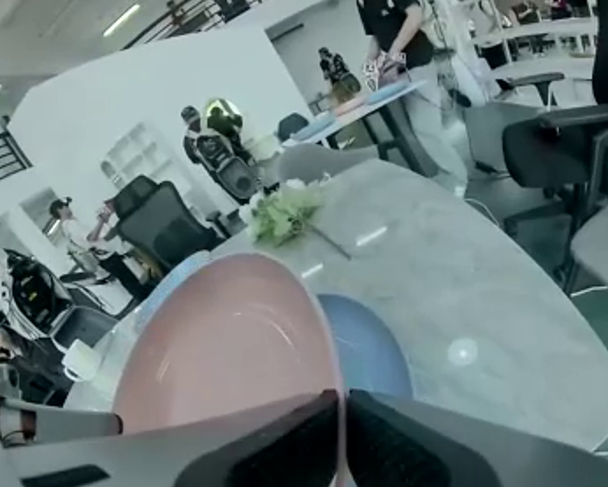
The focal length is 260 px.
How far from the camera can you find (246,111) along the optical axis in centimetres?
344.5

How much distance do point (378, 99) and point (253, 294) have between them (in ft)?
4.046

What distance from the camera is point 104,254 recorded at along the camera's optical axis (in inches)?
128.27

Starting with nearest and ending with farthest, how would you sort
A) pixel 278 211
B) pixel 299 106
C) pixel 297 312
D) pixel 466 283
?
pixel 297 312
pixel 466 283
pixel 278 211
pixel 299 106

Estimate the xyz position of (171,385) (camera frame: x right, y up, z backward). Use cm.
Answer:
(-11.4, -11.5, -19.6)

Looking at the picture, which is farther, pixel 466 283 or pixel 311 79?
pixel 311 79

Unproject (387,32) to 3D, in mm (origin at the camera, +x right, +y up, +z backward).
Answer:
(407, 1148, -1186)

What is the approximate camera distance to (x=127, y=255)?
3.601 meters

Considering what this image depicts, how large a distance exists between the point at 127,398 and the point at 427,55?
1.688 meters

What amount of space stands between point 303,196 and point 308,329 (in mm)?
394

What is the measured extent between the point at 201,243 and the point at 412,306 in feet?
6.285

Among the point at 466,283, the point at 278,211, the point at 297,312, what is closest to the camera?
the point at 297,312

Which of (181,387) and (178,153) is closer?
(181,387)

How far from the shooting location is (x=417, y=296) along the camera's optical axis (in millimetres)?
236

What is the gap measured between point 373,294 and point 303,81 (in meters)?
5.816

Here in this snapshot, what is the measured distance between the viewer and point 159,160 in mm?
3493

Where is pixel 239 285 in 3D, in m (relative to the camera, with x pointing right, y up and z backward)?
(-0.048, -0.031, -0.194)

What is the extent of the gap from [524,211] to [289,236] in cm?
120.3

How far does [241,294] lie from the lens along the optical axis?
0.629 feet

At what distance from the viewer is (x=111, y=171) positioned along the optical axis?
3.409 meters

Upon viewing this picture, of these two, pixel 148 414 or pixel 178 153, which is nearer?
pixel 148 414

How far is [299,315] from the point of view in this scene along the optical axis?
15.3 centimetres

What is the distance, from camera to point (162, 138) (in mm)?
3393
